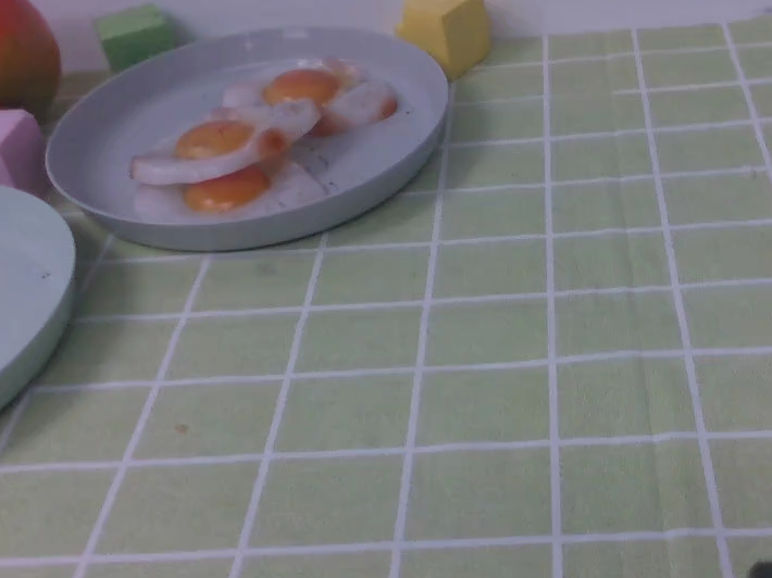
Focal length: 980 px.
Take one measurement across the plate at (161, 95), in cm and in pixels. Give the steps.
Real size ≈ 18.2 cm
Opposite edges: (49, 175), (448, 105)
Size in pixels = √((448 - 49)² + (175 - 105)²) = 405 px
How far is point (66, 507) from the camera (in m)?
0.319
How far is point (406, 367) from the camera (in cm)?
35.4
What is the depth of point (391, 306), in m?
0.381
